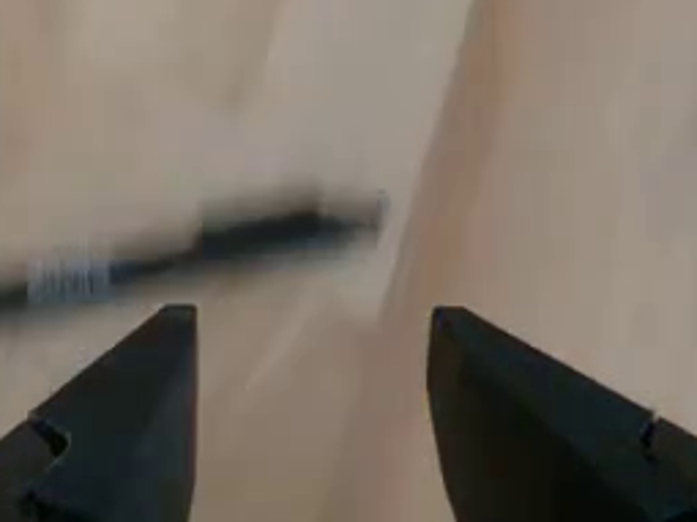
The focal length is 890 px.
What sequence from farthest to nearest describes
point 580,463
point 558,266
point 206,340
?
point 558,266
point 206,340
point 580,463

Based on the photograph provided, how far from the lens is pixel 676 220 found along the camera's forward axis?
0.731ft

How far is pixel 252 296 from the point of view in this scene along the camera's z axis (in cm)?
19.7

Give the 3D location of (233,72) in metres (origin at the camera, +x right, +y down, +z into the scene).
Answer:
(-0.027, -0.044, 0.205)

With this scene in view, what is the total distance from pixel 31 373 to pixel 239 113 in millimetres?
74

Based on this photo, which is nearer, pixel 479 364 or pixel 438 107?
pixel 479 364

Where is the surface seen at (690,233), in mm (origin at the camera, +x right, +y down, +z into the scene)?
(80, -7, 223)

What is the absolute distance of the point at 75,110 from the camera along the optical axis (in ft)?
0.641

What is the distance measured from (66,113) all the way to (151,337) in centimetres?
11.6

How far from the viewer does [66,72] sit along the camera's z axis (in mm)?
197

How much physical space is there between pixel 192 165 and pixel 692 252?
12.0 cm

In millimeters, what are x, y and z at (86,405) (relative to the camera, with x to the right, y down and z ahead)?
(-23, 13, 77)

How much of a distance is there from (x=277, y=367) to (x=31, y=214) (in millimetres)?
63

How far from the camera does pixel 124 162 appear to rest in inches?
7.71

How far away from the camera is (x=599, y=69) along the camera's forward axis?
0.226m

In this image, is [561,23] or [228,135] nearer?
[228,135]

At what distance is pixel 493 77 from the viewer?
0.219 m

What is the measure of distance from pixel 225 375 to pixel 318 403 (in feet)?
0.069

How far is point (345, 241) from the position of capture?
204mm

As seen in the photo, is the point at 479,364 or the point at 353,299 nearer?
the point at 479,364

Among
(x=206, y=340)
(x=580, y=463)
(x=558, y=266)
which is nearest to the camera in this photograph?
(x=580, y=463)

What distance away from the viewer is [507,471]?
8.7cm

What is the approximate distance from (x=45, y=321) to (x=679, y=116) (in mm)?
159
